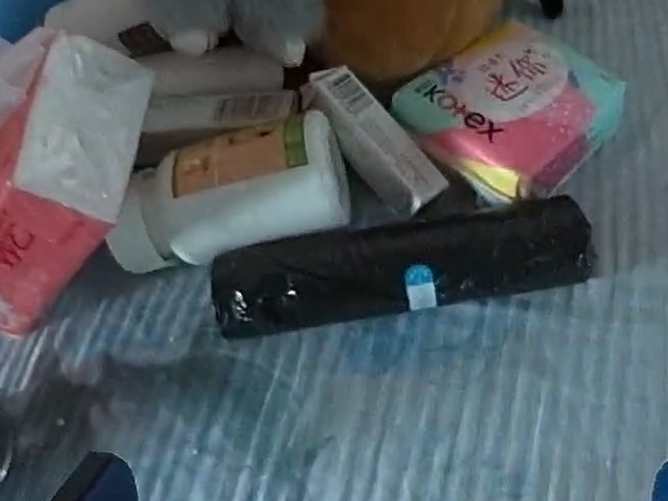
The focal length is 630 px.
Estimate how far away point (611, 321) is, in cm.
24.1
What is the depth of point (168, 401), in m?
0.24
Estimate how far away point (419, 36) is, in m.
0.26
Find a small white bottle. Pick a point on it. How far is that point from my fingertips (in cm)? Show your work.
Where the fingertips would meet: at (402, 446), depth ≈ 12.9 cm
Small white bottle: at (275, 179), depth ≈ 23.4 cm
Forward = object depth − fingertip depth = 23.4 − 12.9 = 10.5 cm
Right of the fingertips ≈ -4.7 cm
Down from the fingertips ≈ -7.2 cm
Distance = √(forward² + right² + down²) = √(10.5² + (-4.7)² + (-7.2)²) = 13.6 cm
